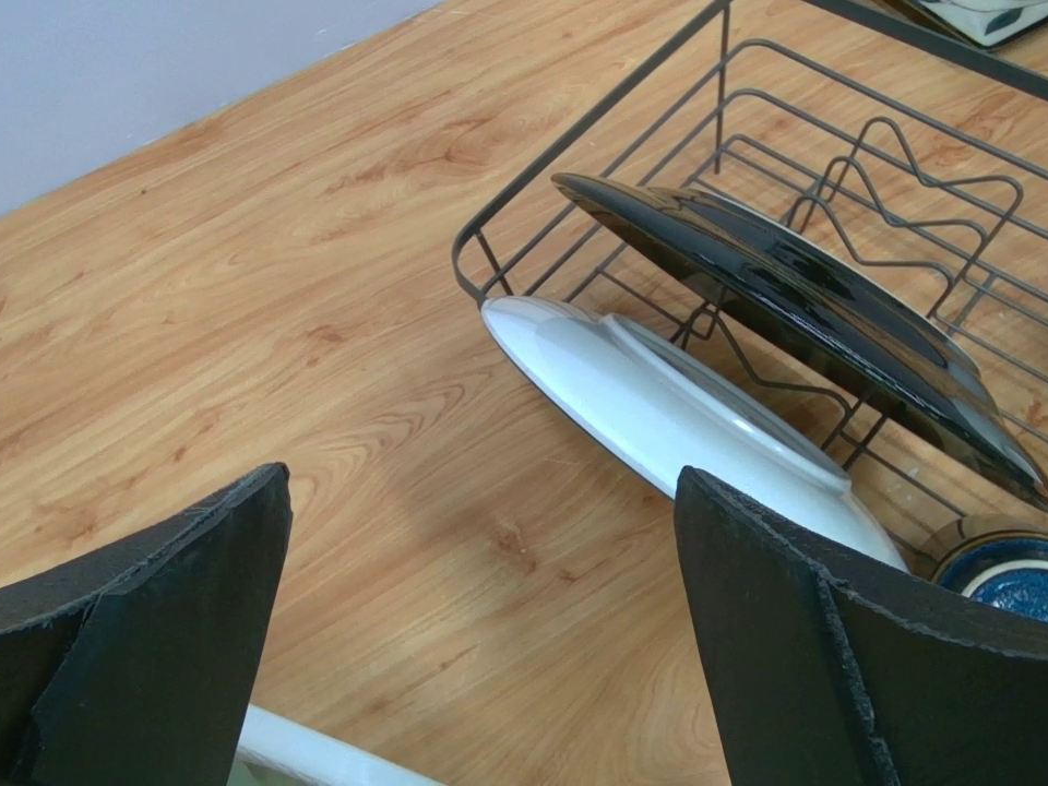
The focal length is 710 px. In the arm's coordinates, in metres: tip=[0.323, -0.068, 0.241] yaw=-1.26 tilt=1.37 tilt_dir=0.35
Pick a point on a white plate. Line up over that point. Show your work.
White plate: pixel (652, 402)
Spot straight below the gripper: (556, 654)
Gap right in the picture ≈ 0.042 m
Gap up in the picture ≈ 0.050 m
Picture right, in the arm's axes = (cos(yaw), sin(yaw)) = (cos(-1.26), sin(-1.26)) = (0.306, -0.952)
Picture up, in the arm's axes = (-sin(yaw), cos(yaw)) = (0.952, 0.306)
Move = gap right × picture right + gap up × picture up = 0.042 × (0.306, -0.952) + 0.050 × (0.952, 0.306) = (0.060, -0.025) m
New position = tip + move = (0.323, -0.068) + (0.060, -0.025) = (0.383, -0.093) m
Length of the move = √(0.060² + (-0.025)²) = 0.065 m
Lined up to begin with (within 0.02 m)? 0.065 ≥ 0.02, so no
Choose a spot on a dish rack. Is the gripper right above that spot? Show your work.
Dish rack: pixel (928, 205)
Spot straight below the gripper: (556, 654)
Gap right in the picture ≈ 0.239 m
Gap up in the picture ≈ 0.259 m
Picture right, in the arm's axes = (cos(yaw), sin(yaw)) = (cos(-1.26), sin(-1.26)) = (0.306, -0.952)
Picture up, in the arm's axes = (-sin(yaw), cos(yaw)) = (0.952, 0.306)
Move = gap right × picture right + gap up × picture up = 0.239 × (0.306, -0.952) + 0.259 × (0.952, 0.306) = (0.320, -0.148) m
New position = tip + move = (0.323, -0.068) + (0.320, -0.148) = (0.643, -0.216) m
Length of the move = √(0.320² + (-0.148)²) = 0.353 m
Lined up (within 0.02 m)? 0.353 ≥ 0.02, so no
